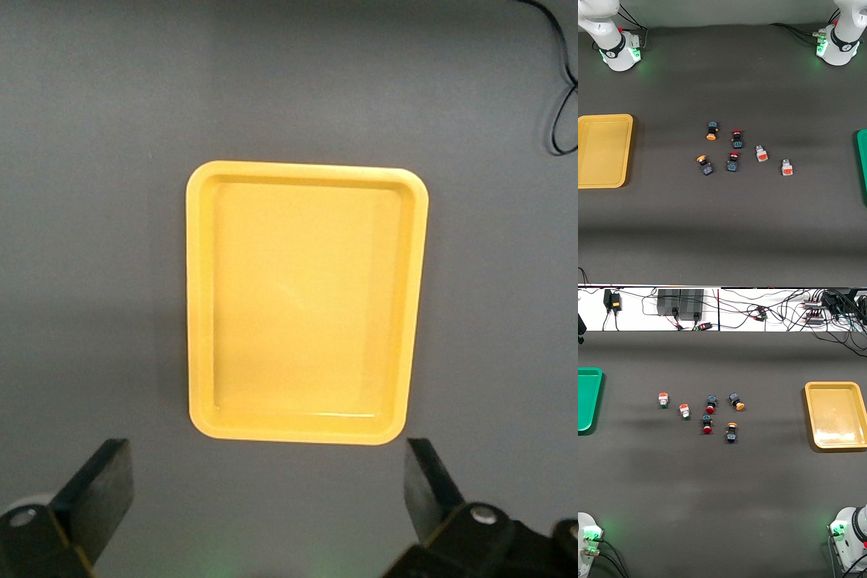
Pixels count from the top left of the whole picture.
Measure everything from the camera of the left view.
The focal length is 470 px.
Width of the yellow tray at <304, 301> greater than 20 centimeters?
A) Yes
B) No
A)

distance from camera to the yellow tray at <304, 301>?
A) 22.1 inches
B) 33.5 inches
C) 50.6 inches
A)

